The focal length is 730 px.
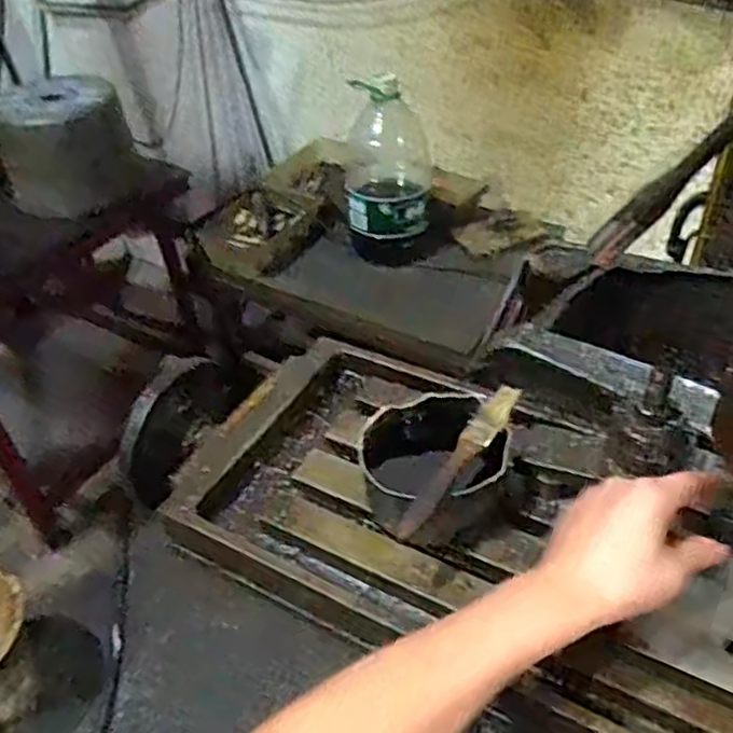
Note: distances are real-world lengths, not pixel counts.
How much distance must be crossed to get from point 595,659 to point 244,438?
326 millimetres

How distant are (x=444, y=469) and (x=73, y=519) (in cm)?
145.6

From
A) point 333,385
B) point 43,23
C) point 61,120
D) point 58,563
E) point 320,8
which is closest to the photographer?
point 333,385

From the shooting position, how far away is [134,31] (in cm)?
194.3

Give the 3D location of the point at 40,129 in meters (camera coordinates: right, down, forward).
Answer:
(-0.594, -0.431, 1.338)

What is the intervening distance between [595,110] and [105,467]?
1.375 metres

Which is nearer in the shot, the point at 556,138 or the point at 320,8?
the point at 556,138

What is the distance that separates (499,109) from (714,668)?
1.492 meters

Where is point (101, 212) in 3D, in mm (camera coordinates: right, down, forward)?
(-549, -318, 1522)

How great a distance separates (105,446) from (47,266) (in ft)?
1.514

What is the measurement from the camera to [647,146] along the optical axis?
1.579 m

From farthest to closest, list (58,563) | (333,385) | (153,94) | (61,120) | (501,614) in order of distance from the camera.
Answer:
(153,94)
(58,563)
(61,120)
(333,385)
(501,614)

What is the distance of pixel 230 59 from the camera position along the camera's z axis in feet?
6.698

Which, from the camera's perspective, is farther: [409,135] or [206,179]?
[206,179]

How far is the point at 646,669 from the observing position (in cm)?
44.9

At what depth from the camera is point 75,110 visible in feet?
4.522

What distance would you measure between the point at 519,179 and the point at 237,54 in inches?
34.72

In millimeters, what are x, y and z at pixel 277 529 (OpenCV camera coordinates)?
(-69, 126, 566)

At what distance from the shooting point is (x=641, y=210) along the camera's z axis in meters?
0.347

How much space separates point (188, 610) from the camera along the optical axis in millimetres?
1411

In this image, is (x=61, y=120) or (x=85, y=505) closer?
(x=61, y=120)

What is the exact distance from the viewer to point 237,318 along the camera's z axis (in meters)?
1.798

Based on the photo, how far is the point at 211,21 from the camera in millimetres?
1964
